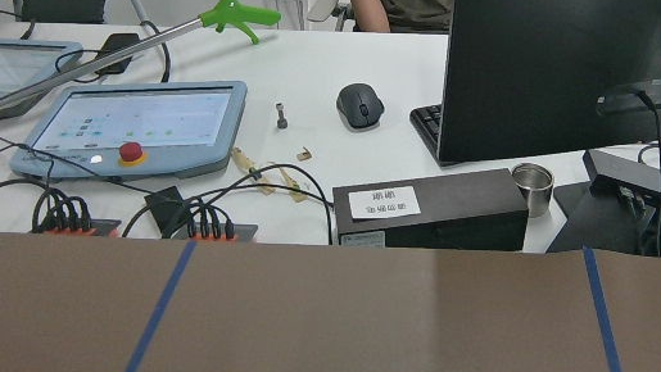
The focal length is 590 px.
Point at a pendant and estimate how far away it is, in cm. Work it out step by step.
Pixel: (130, 123)
Opposite edges: (30, 134), (238, 128)
Apparent span = √((238 − 30)² + (134 − 128)²) = 208 px
Actual span ≈ 30.0 cm
Distance from the camera = focal length × actual span / apparent span = 590 × 30.0 / 208 = 85.1 cm
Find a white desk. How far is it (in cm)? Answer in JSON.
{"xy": [257, 78], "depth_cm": 106.8}
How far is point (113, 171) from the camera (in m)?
0.802
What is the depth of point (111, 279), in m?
0.560
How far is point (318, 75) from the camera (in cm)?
108.5
